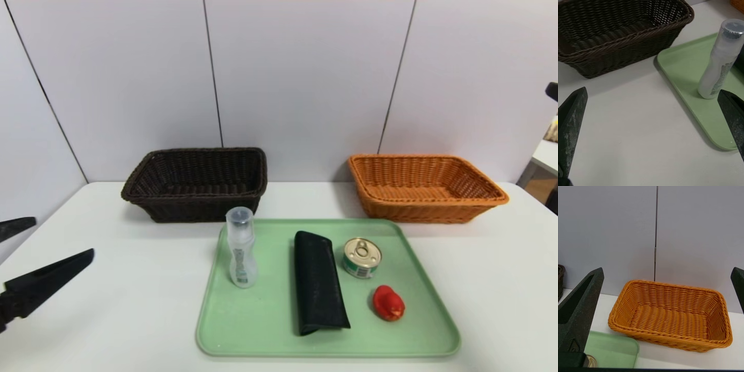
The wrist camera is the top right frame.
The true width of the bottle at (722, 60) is 1.5 inches.
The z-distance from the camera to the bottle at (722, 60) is 10.6 inches.
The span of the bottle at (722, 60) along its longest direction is 5.9 inches.
